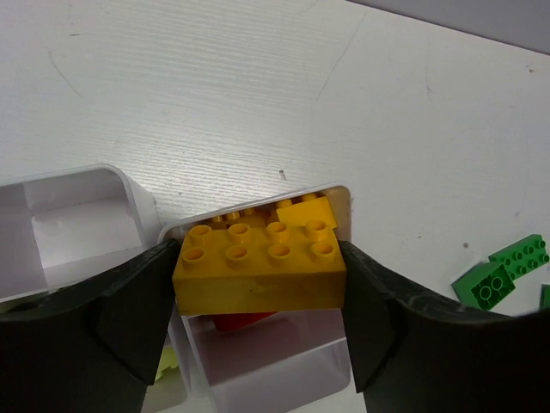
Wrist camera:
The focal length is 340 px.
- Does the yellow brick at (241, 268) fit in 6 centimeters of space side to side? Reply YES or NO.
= YES
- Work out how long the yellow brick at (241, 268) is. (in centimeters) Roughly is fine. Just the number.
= 6
